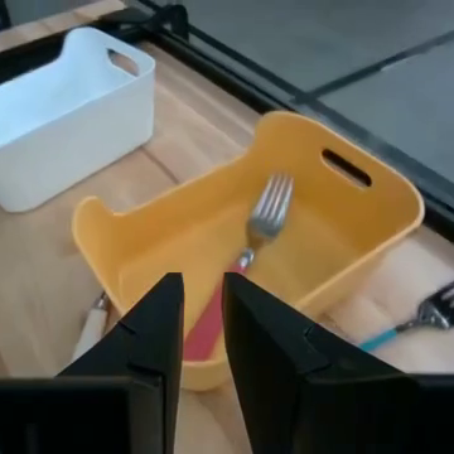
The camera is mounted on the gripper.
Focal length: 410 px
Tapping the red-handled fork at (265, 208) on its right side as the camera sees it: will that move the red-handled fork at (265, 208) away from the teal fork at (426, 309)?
yes
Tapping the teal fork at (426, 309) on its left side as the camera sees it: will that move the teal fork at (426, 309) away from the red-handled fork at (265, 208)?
yes
